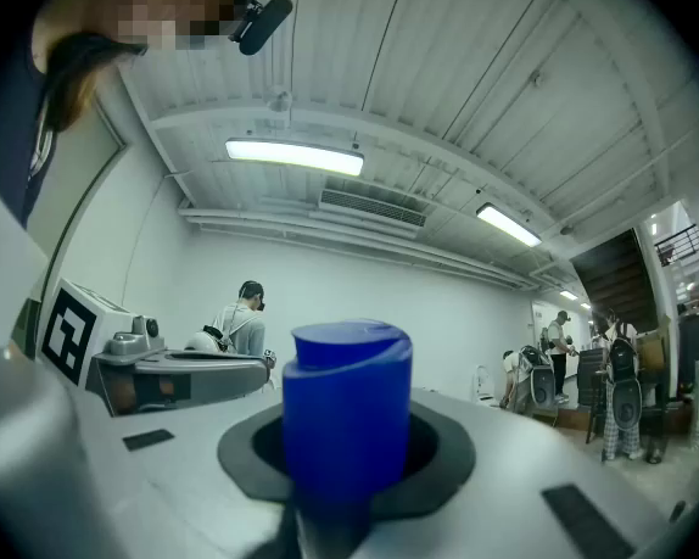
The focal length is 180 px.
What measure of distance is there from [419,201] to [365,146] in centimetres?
94.5

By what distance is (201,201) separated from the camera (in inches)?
83.55

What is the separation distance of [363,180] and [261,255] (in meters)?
1.722

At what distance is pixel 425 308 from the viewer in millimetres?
2711

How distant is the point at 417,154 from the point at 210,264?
291.6 cm

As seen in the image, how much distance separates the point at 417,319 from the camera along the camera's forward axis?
2627mm

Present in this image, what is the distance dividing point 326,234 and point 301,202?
53.8cm

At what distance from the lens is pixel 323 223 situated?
221.0 centimetres

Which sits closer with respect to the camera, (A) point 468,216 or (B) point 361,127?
(B) point 361,127

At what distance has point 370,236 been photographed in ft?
7.549

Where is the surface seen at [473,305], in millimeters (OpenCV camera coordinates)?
(2218, 436, 2931)

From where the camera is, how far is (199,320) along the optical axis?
6.657 feet

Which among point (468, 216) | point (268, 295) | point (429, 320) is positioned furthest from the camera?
point (429, 320)

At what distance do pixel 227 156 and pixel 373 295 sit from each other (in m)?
2.510

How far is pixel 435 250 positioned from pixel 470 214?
665 mm

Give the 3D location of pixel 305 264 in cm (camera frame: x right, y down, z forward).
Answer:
(-63.1, -21.0, 257.3)

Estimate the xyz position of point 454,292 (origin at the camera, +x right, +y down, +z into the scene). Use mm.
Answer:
(1815, 216, 2925)

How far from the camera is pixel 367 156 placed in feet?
5.350

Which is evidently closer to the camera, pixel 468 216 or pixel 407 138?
pixel 407 138

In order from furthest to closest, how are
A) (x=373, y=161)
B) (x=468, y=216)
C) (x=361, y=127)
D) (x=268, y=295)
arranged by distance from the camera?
(x=268, y=295) → (x=468, y=216) → (x=373, y=161) → (x=361, y=127)

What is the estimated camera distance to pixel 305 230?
7.555ft

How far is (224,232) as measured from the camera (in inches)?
94.04
